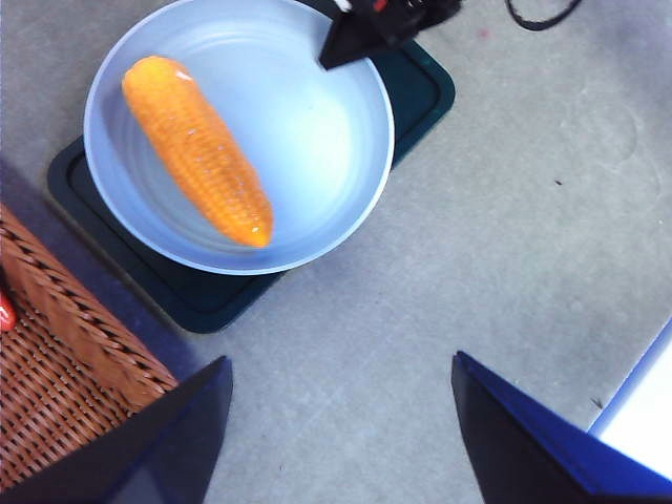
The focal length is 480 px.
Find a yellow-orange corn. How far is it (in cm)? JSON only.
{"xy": [197, 150], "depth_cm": 29.5}
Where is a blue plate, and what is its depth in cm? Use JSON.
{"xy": [316, 138], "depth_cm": 35.9}
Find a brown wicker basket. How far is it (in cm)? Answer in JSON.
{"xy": [53, 368], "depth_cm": 29.9}
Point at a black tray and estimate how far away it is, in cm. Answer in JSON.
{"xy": [420, 95], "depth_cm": 37.5}
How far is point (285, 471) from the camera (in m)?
0.31
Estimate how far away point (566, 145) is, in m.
0.38
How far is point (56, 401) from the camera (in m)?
0.30
